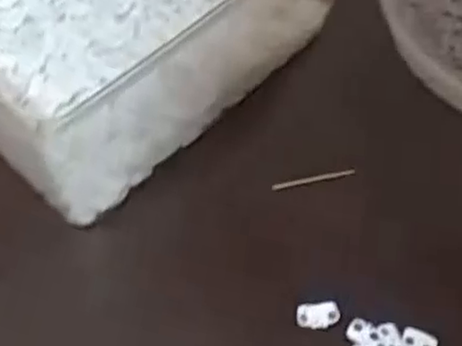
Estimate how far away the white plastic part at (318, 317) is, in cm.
41.6
